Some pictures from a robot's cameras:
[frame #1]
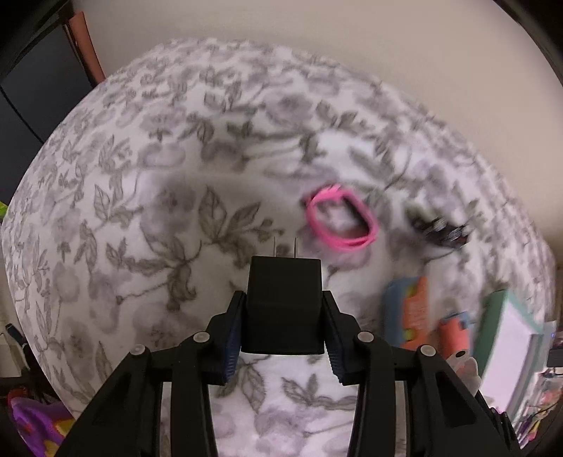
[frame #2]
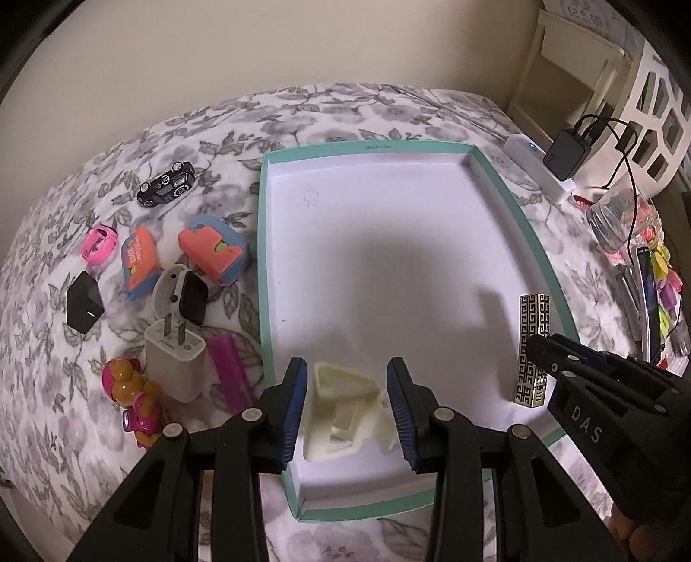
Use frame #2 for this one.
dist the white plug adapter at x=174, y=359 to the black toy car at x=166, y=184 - 0.20 m
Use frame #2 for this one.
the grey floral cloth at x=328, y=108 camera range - 0.31 m
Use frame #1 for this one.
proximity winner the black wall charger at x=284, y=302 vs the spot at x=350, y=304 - The black wall charger at x=284, y=302
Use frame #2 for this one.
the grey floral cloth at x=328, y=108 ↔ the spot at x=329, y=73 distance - 0.13 m
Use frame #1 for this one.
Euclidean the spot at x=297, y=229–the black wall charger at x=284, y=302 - 0.09 m
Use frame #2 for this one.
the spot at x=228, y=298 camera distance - 0.19 m
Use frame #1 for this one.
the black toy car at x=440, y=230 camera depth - 0.16 m
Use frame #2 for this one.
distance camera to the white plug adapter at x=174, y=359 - 0.13 m
